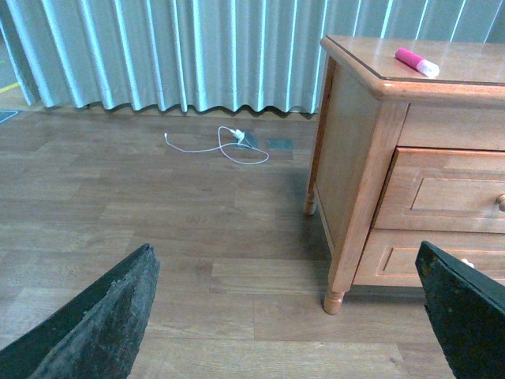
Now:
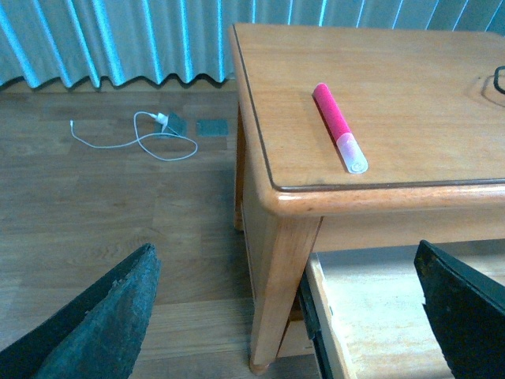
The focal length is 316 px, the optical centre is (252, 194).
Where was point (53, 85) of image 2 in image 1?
[150, 110]
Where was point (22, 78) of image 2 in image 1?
[128, 104]
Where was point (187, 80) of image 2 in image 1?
[258, 110]
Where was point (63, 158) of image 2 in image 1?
[160, 157]
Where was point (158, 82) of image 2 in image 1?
[234, 110]
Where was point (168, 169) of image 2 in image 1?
[245, 169]
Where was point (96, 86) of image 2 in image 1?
[184, 111]
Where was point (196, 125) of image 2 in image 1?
[266, 141]
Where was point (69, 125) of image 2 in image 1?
[164, 136]
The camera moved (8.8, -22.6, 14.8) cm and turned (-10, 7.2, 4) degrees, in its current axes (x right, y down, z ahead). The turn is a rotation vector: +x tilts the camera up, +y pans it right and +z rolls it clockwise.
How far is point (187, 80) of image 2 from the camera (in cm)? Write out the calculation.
In image 1: (258, 110)
Lens distortion: small
With the camera's turn undone = (258, 110) rotated by (10, -7.2, -4) degrees = (209, 48)
Shift in y = 48 - 80 = -32 px
Pixels from centre = 48 - 194 = -146 px
Depth = (focal length * move down - pixels from centre * move ahead) / shift = (316 * (-22.6) - (-146) * 14.8) / (-32) = (-7141.6 - (-2160.8)) / (-32) = -4980.8 / (-32) = 155.7 cm
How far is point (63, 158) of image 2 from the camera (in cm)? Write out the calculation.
In image 1: (160, 157)
Lens distortion: small
With the camera's turn undone = (160, 157) rotated by (10, -7.2, -4) degrees = (106, 105)
Shift in y = 105 - 158 = -53 px
Pixels from centre = 105 - 194 = -89 px
Depth = (focal length * move down - pixels from centre * move ahead) / shift = (316 * (-22.6) - (-89) * 14.8) / (-53) = (-7141.6 - (-1317.2)) / (-53) = -5824.4 / (-53) = 109.9 cm
